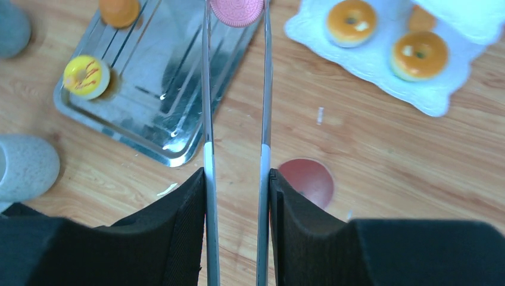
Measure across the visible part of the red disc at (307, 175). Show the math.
Real size: about 7.7 cm
Edge pixels: (287, 161), (332, 194)
Size in pixels = sqrt((332 - 287)^2 + (194 - 161)^2) = 56 px
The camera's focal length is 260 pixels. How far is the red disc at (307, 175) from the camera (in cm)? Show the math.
Distance from the camera = focal length * real size / size in pixels = 260 * 7.7 / 56 = 35.8 cm
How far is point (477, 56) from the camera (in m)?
0.361
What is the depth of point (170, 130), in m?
0.391
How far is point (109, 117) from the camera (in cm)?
40.4
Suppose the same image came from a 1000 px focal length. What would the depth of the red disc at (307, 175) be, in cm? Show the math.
Distance from the camera = focal length * real size / size in pixels = 1000 * 7.7 / 56 = 137.5 cm
